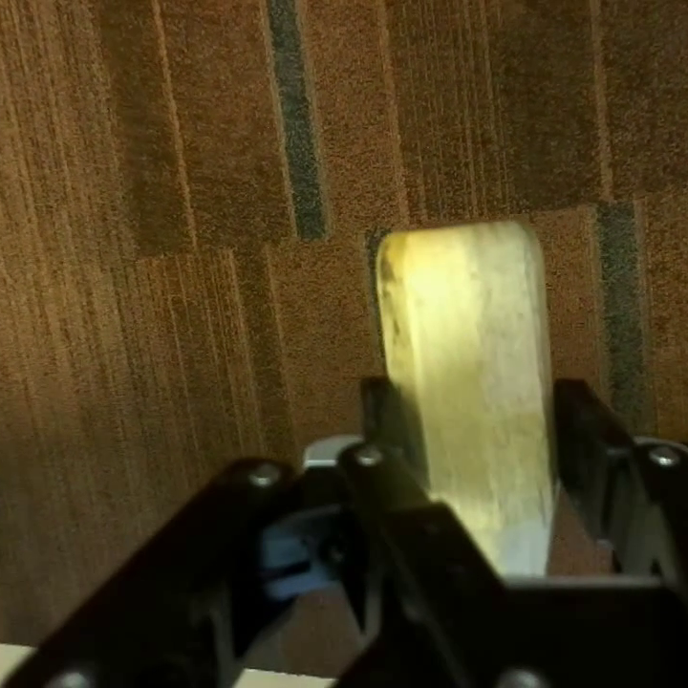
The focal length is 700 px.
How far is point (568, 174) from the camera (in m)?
0.920
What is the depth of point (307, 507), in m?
0.118
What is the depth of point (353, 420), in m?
1.099
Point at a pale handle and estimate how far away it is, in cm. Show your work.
Pixel: (468, 316)
Endpoints: (402, 408), (551, 396)
Size in pixels = sqrt((551 - 402)^2 + (408 - 396)^2) = 149 px
Actual size ≈ 3.2 cm
Distance = focal length * actual size / size in pixels = 700 * 3.2 / 149 = 15.0 cm
